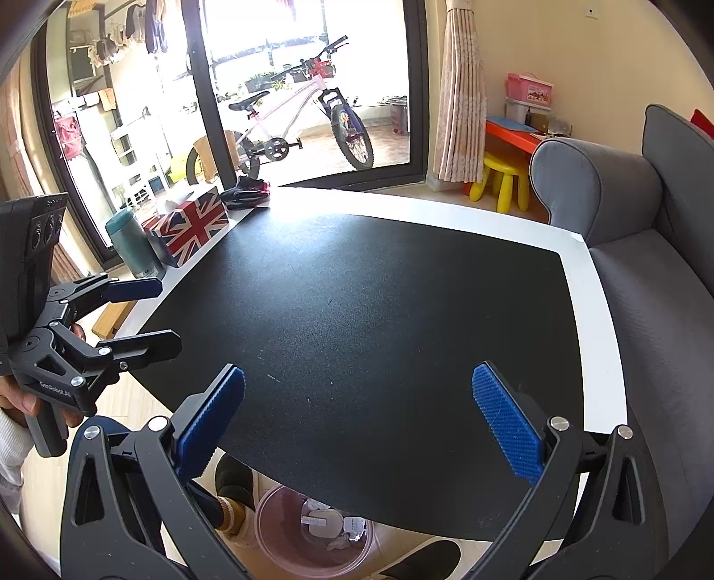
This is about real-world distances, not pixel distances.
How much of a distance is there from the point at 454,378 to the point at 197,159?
71.87 inches

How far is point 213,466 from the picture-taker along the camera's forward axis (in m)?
0.581

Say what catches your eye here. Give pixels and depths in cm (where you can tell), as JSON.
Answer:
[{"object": "green flask", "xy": [132, 246], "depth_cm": 36.9}, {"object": "mat", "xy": [379, 321], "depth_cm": 33.5}, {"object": "Union Jack tissue box", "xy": [192, 223], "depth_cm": 46.4}, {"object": "grey sofa", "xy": [647, 268]}]

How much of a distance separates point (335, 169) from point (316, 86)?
21.86 inches

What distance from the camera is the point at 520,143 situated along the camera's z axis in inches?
34.14

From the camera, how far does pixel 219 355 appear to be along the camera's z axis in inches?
12.44

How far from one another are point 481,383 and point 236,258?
0.453m

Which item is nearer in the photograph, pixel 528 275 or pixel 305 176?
pixel 528 275

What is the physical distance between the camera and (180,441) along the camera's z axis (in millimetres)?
62

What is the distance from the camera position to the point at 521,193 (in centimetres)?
121.4

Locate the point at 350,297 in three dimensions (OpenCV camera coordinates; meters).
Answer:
(-0.008, 0.011, 0.368)

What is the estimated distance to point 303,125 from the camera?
1493 mm

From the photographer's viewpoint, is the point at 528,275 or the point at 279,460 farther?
the point at 528,275

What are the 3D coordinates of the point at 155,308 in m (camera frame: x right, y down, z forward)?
(-0.351, 0.033, 0.389)

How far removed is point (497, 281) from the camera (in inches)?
14.24

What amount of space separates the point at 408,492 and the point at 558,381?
0.209 meters

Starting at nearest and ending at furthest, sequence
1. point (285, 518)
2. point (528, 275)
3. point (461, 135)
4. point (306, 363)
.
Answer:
point (306, 363), point (528, 275), point (285, 518), point (461, 135)

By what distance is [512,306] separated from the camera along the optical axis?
1.074ft
